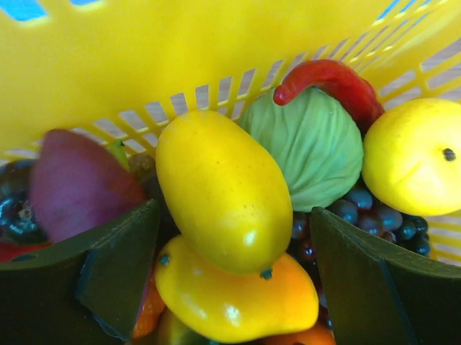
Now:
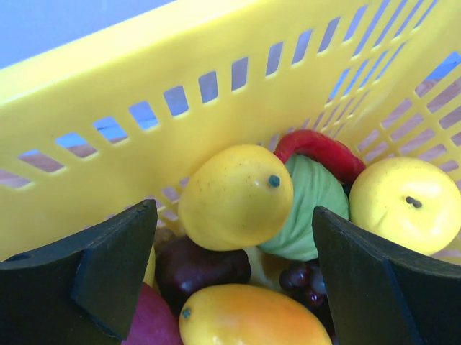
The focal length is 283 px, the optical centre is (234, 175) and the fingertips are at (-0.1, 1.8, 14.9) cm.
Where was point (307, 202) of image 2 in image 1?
[320, 148]
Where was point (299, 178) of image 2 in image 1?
[313, 118]
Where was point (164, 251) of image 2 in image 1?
[145, 183]
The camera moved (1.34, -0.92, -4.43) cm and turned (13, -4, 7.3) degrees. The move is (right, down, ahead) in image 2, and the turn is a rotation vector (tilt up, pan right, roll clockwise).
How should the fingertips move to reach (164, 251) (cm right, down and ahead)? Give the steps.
In image 1: (145, 183)
Lens distortion: small
With the camera's turn undone = (145, 183) rotated by (-13, 4, -7.3) degrees = (169, 258)
Parallax in y = 258 - 251 = 7 px, too small to triangulate
Depth by eye ≈ 23.8 cm
Right of the camera ≈ -6.0 cm
Down from the camera ≈ 6.5 cm
Offset = (right, down, depth) - fingertips = (-6.0, 6.5, 23.8) - (-0.1, 1.8, 14.9) = (-5.9, 4.7, 8.9) cm
Is that point where the fingertips would close? no
